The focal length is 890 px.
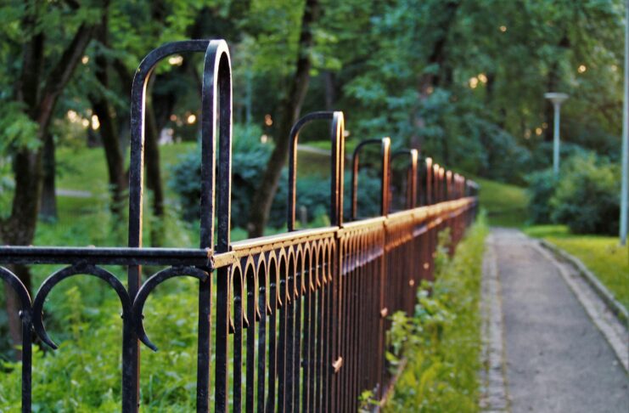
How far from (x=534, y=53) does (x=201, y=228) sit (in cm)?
2917

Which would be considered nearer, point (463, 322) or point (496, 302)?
point (463, 322)

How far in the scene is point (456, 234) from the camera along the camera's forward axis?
1611 centimetres

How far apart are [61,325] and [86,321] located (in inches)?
74.9

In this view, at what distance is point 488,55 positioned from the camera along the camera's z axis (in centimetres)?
3128

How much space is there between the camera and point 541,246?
23.4m

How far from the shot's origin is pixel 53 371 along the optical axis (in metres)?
5.55

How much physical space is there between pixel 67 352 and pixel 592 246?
16208 millimetres

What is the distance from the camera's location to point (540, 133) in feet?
198

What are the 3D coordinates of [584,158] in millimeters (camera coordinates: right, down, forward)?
(11022, -1958, 36188)

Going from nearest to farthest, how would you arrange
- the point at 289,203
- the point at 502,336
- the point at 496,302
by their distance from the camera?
the point at 289,203
the point at 502,336
the point at 496,302

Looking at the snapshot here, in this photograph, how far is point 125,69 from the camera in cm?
1512

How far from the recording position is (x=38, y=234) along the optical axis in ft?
84.1

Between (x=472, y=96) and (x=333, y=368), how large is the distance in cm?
3163

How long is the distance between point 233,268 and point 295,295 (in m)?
0.88

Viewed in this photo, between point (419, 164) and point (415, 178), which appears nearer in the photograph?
point (415, 178)

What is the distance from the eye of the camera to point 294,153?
3.96 m

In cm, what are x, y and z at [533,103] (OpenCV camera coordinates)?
(1171, -551, 4738)

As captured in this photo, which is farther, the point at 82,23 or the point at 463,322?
the point at 82,23

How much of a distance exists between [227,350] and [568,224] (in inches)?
1081

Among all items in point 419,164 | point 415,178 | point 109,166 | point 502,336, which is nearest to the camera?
point 415,178

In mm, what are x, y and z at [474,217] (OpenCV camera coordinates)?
(5923, 423, 32719)

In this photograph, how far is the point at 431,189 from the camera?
10344 millimetres
